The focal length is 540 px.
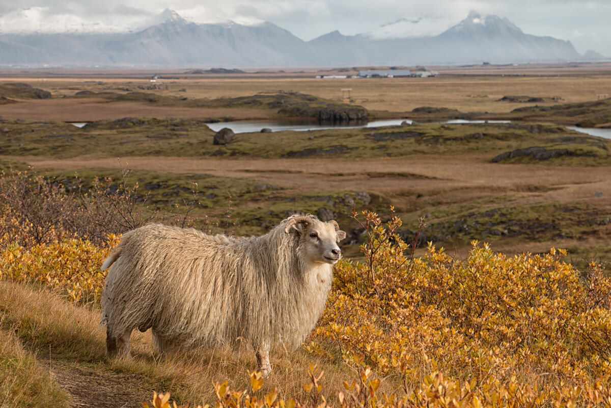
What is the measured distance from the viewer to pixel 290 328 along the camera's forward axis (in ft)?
23.9

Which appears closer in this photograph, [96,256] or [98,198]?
[96,256]

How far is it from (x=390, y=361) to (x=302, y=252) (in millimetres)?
1823

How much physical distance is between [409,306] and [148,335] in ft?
14.7

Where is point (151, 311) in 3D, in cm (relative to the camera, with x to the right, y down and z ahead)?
(-198, 139, 695)

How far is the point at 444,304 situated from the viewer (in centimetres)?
1048

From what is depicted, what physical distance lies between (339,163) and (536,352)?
1832 inches

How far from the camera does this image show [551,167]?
1948 inches

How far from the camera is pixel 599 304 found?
10594 millimetres

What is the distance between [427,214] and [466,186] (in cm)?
918

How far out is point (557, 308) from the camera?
9.53m

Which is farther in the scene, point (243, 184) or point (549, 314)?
point (243, 184)

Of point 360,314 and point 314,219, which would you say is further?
point 360,314

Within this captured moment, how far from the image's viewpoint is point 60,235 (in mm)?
15344

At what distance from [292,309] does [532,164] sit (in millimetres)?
49068

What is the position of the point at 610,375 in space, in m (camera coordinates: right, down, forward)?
(3.93, 2.20, 6.94)

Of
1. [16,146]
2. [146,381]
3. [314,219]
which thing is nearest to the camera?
[146,381]

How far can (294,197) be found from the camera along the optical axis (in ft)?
126

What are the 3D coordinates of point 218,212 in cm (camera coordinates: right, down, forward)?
(-580, 56, 3581)

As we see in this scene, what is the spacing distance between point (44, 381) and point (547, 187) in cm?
4096

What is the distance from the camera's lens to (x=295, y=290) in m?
7.34

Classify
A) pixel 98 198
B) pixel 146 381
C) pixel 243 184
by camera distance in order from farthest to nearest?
pixel 243 184 → pixel 98 198 → pixel 146 381

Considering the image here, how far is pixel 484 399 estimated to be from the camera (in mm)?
4777
